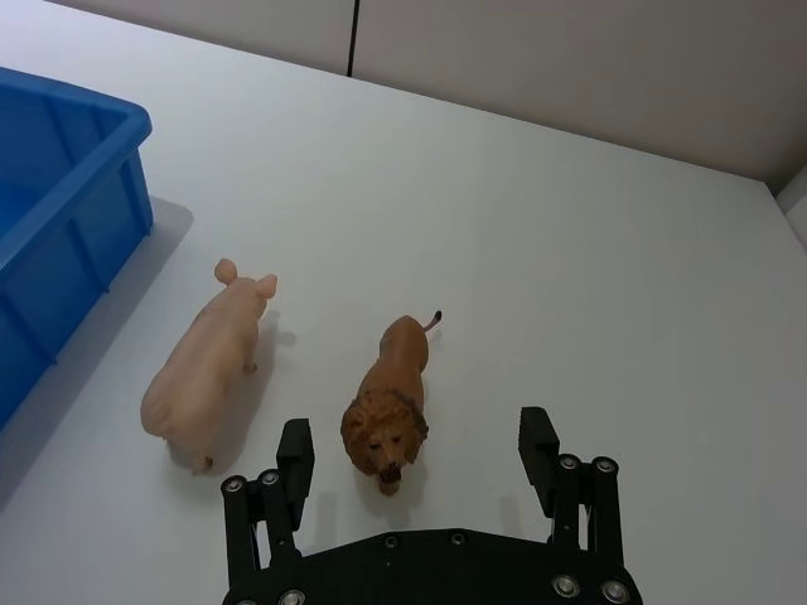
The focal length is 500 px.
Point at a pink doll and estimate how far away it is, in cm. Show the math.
Location: (209, 361)
Edge pixels: (170, 446), (247, 277)
Size in pixels = √((247 - 170)² + (446 - 277)²) = 186 px
Real size ≈ 8.1 cm
Distance = focal length · real size / size in pixels = 500 · 8.1 / 186 = 21.8 cm
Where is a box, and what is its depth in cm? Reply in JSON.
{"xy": [77, 127], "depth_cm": 25.9}
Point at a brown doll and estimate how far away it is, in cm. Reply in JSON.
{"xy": [397, 376], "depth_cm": 20.2}
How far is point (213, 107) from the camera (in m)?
0.387
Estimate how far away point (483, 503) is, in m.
0.230
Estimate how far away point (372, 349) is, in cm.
27.3
